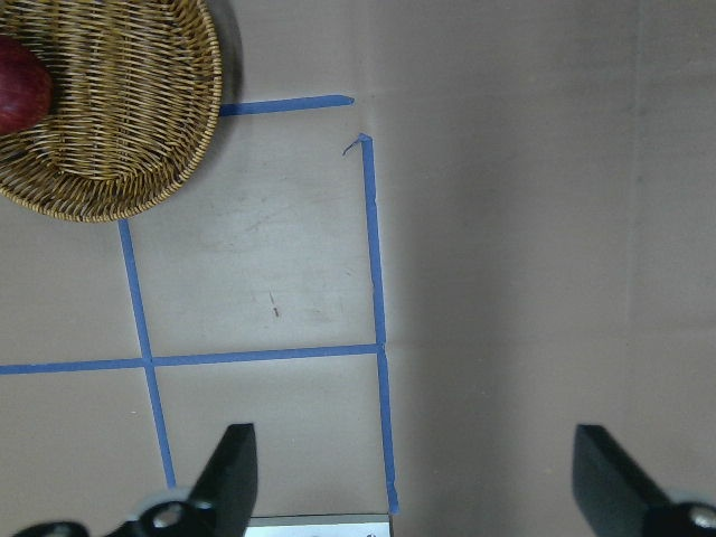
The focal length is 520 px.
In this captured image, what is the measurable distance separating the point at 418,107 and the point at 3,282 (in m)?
0.442

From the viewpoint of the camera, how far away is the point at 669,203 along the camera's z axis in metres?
0.473

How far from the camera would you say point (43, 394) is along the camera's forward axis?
544mm

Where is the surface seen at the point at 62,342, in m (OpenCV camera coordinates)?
(-0.308, 0.077, 0.529)

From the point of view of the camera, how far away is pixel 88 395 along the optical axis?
0.543 meters

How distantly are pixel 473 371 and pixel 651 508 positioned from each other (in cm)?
41.8

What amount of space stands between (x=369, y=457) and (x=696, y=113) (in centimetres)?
45.2

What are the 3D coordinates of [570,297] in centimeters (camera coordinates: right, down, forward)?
(19.8, 2.8, 49.6)

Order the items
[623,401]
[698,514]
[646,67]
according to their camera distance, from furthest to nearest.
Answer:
[623,401]
[646,67]
[698,514]

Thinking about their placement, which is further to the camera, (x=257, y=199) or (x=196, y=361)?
(x=196, y=361)

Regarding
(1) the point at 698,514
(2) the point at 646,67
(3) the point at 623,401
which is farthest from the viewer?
(3) the point at 623,401

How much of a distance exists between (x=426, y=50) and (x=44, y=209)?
1.200 feet

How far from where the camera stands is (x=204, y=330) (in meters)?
0.521

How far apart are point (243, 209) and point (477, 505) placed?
39.6cm

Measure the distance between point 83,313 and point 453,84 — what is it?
0.423 m

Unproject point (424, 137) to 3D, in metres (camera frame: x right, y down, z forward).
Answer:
(0.056, -0.118, 0.470)

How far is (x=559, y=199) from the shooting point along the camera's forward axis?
1.561 ft

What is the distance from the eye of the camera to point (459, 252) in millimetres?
493

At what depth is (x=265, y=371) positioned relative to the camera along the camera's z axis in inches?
20.84

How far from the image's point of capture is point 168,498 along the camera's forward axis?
556mm

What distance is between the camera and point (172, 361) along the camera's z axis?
53.0cm

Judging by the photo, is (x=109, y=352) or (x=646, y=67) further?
(x=109, y=352)

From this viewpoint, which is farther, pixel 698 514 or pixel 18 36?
pixel 18 36
